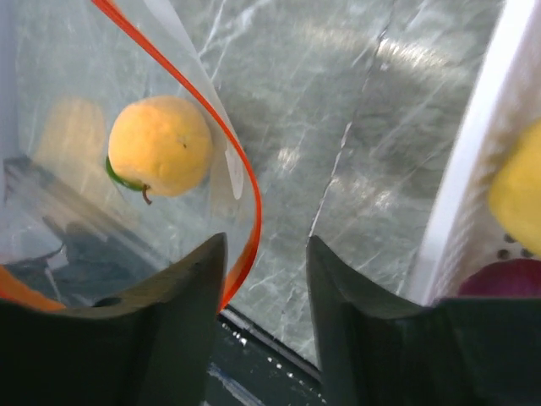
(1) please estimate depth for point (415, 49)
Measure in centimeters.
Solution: 20.9 centimeters
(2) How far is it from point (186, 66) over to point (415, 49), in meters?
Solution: 0.202 meters
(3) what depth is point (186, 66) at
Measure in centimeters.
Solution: 30.9 centimeters
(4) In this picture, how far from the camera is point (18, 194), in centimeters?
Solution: 55.5 centimeters
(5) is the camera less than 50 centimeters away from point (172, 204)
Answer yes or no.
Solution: yes
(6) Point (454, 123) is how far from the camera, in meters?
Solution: 0.206 meters
